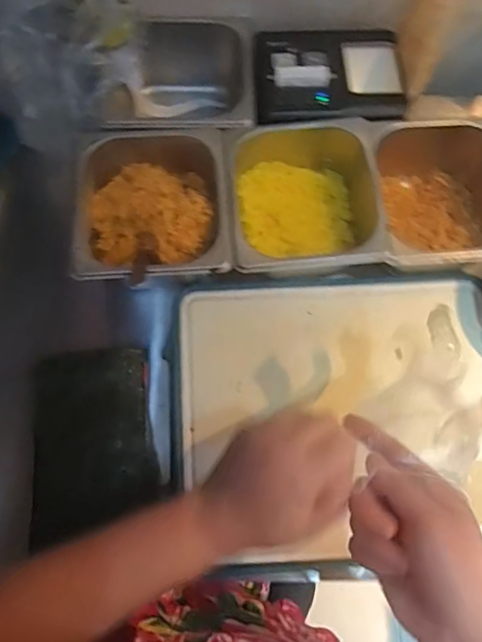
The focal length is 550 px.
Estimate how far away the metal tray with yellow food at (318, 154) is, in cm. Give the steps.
Opposite edges: (233, 196), (378, 196)
True size ≈ 16.2 cm
Apparent size = 378 - 233 = 145 px
Depth = focal length × true size / apparent size = 550 × 16.2 / 145 = 61.4 cm
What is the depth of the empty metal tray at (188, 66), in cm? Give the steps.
Opposite edges: (107, 98), (254, 98)
True size ≈ 18.2 cm
Apparent size = 254 - 107 = 147 px
Depth = focal length × true size / apparent size = 550 × 18.2 / 147 = 68.1 cm
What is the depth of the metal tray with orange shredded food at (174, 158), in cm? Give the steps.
Opposite edges: (76, 201), (230, 201)
True size ≈ 17.0 cm
Apparent size = 230 - 76 = 154 px
Depth = focal length × true size / apparent size = 550 × 17.0 / 154 = 60.7 cm
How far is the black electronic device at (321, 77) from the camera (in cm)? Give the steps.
Opposite edges: (253, 79), (402, 72)
True size ≈ 17.0 cm
Apparent size = √((402 - 253)² + (79 - 72)²) = 149 px
Depth = focal length × true size / apparent size = 550 × 17.0 / 149 = 62.8 cm
